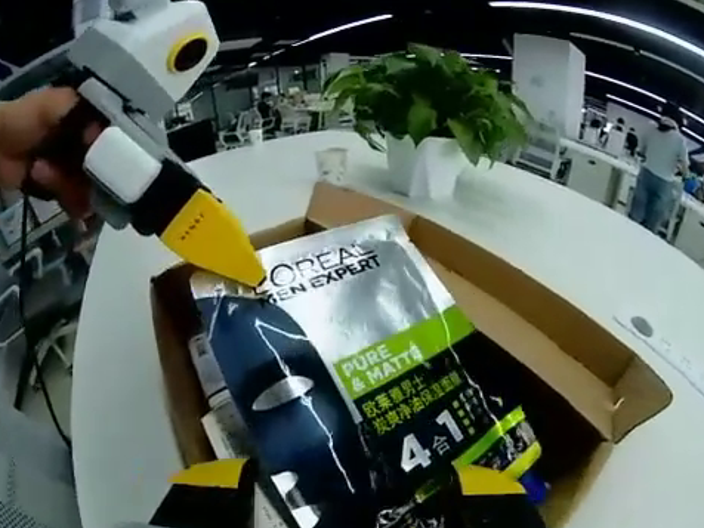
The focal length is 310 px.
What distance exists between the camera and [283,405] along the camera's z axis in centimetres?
10.8

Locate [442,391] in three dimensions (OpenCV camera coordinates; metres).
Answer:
(0.041, 0.055, 0.125)

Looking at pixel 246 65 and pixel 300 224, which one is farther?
pixel 246 65

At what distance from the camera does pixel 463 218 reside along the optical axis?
51.9 cm

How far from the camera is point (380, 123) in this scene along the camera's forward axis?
53.9 cm

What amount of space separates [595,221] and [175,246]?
795mm

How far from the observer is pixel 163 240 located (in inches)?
4.27

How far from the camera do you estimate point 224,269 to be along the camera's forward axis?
0.389 feet

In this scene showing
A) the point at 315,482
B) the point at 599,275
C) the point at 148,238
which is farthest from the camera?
the point at 148,238

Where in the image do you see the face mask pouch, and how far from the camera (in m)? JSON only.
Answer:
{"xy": [363, 382], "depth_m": 0.121}

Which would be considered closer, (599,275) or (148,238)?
(599,275)

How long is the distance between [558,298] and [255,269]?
0.26 m

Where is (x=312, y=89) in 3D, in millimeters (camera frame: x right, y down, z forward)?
(-794, -3761, 5886)

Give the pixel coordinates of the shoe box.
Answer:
[570, 367]

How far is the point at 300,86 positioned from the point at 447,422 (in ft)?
22.82

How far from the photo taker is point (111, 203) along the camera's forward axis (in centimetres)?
10.4

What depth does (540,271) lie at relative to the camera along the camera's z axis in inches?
14.77

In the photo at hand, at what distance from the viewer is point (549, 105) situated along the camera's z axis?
383.6 cm

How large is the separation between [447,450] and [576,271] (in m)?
0.40
